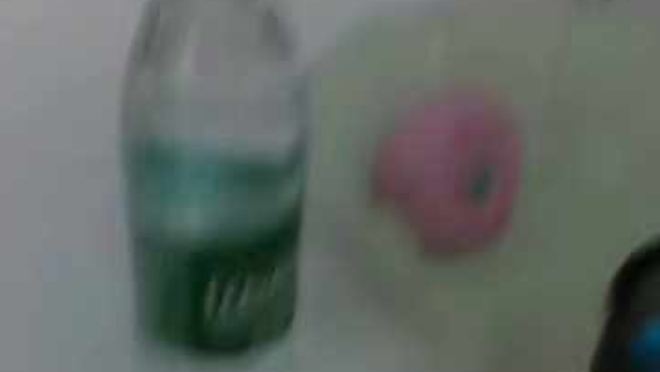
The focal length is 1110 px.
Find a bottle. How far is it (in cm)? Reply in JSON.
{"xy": [212, 87], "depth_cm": 33.6}
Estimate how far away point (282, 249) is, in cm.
38.5
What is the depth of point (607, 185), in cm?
52.7
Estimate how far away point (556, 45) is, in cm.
53.8
